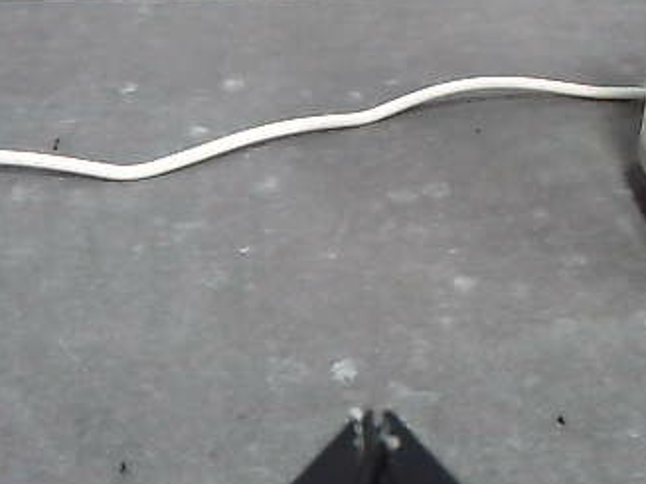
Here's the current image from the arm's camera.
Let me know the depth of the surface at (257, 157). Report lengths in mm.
The camera is 477 mm from the surface at (257, 157).
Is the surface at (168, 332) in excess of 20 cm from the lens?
yes
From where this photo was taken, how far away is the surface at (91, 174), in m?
Estimated at 0.462 m.
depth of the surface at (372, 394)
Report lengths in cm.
Maybe 31.3 cm.
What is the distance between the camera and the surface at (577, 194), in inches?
The camera is 17.0 in from the surface at (577, 194).
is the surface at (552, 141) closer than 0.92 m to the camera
yes
